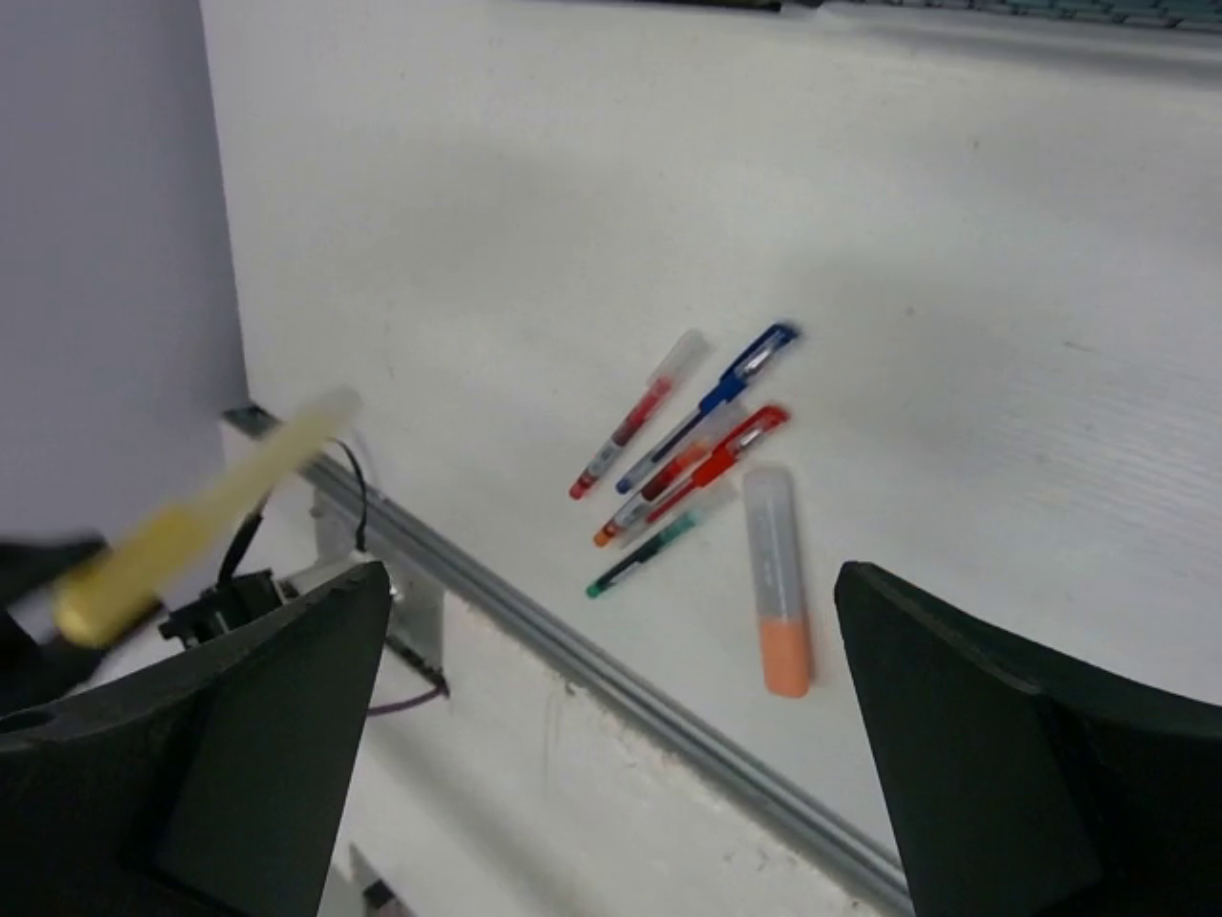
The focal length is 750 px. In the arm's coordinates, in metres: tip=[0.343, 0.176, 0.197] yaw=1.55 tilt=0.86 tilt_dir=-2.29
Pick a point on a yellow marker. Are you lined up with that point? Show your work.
Yellow marker: pixel (191, 516)
Where the gripper would land if it went straight down: (963, 392)
Offset right in the image ≈ -0.150 m
Offset up in the image ≈ -0.019 m
Image right, in the arm's axes = (cos(yaw), sin(yaw)) = (cos(1.55), sin(1.55)) = (0.021, 1.000)
Image up, in the arm's axes = (-sin(yaw), cos(yaw)) = (-1.000, 0.021)
Move = offset right * image right + offset up * image up = -0.150 * (0.021, 1.000) + (-0.019) * (-1.000, 0.021) = (0.016, -0.150) m
Target = tip + move = (0.343, 0.176) + (0.016, -0.150) = (0.359, 0.026) m
Length of the move = sqrt(0.016^2 + (-0.150)^2) = 0.151 m
Lined up (within 0.02 m)? 0.151 >= 0.02, so no
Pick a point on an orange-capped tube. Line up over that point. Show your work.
Orange-capped tube: pixel (774, 602)
Where the gripper would land if it went straight down: (963, 392)
Offset right in the image ≈ -0.076 m
Offset up in the image ≈ -0.120 m
Image right, in the arm's axes = (cos(yaw), sin(yaw)) = (cos(1.55), sin(1.55)) = (0.021, 1.000)
Image up, in the arm's axes = (-sin(yaw), cos(yaw)) = (-1.000, 0.021)
Move = offset right * image right + offset up * image up = -0.076 * (0.021, 1.000) + (-0.120) * (-1.000, 0.021) = (0.118, -0.079) m
Target = tip + move = (0.343, 0.176) + (0.118, -0.079) = (0.461, 0.097) m
Length of the move = sqrt(0.118^2 + (-0.079)^2) = 0.142 m
Lined up before moving (within 0.02 m)? 0.142 >= 0.02, so no
